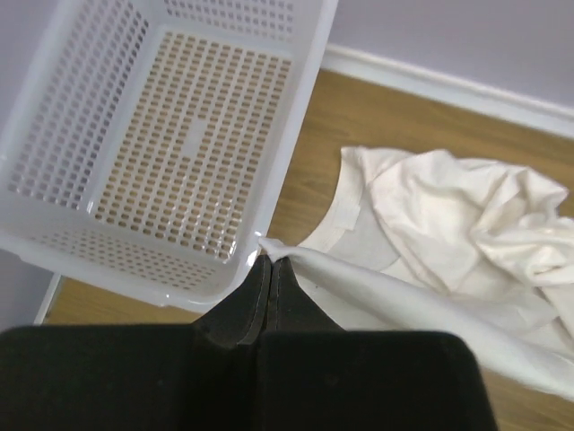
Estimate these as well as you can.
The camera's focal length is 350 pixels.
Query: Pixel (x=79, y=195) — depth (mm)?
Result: 410 millimetres
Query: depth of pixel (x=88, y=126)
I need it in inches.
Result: 15.6 inches
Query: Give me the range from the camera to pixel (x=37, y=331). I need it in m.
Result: 0.034 metres
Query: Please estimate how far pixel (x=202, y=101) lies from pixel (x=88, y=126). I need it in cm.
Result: 13.3 centimetres
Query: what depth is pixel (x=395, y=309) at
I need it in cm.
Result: 17.8 centimetres
